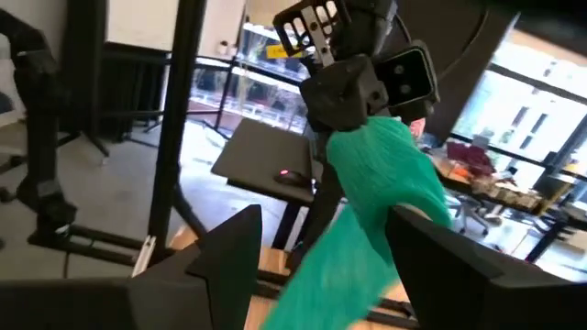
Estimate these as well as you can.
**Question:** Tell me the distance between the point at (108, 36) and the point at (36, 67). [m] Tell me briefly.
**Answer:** The distance is about 2.06 m.

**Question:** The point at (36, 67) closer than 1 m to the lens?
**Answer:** Yes

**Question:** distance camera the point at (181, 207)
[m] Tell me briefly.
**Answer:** Approximately 0.65 m.

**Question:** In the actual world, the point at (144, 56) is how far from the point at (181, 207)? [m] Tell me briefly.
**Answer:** I get 2.24 m.

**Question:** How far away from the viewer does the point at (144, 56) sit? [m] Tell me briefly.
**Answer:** About 2.39 m.

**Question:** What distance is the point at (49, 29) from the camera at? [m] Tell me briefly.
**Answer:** It's about 2.23 m away.

